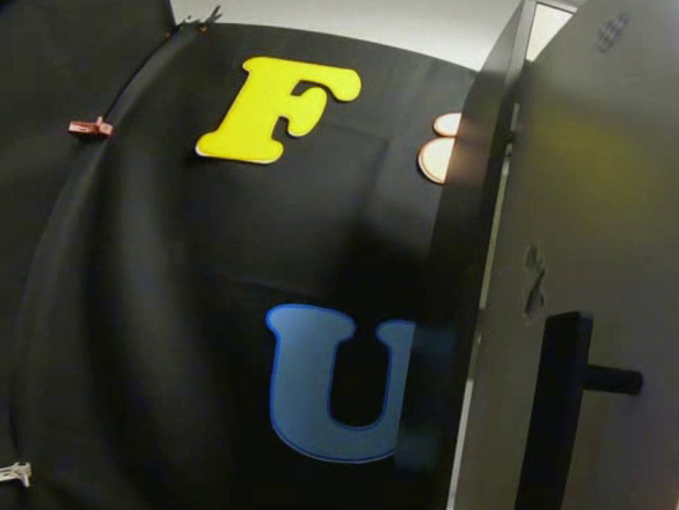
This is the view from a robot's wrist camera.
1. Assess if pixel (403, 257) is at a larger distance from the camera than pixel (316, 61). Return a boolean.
false
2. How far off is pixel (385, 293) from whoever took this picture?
I'd estimate 0.767 m.
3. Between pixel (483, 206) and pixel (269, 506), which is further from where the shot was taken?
Pixel (269, 506) sits farther back.
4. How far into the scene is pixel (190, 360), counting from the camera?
Pixel (190, 360) sits about 0.712 m away.
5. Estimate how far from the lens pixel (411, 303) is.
It's about 0.766 m away.
